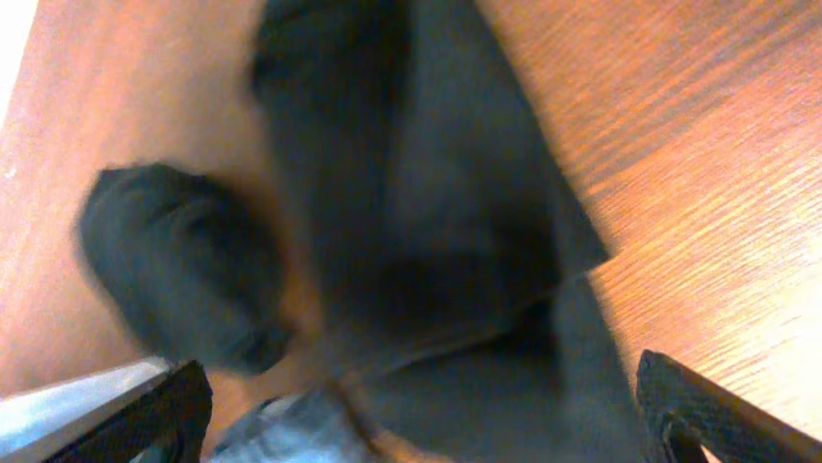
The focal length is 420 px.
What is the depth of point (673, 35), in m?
0.148
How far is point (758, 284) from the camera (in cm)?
14.4
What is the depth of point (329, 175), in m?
0.155
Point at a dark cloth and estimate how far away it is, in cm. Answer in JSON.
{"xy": [177, 248], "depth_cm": 19.8}
